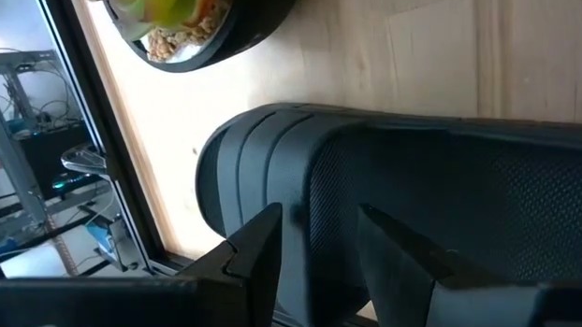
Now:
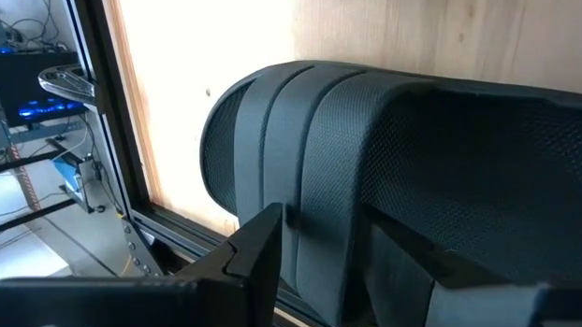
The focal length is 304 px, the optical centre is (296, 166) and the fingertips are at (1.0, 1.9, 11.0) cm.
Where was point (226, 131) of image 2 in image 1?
[211, 174]
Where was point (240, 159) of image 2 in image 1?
[223, 195]
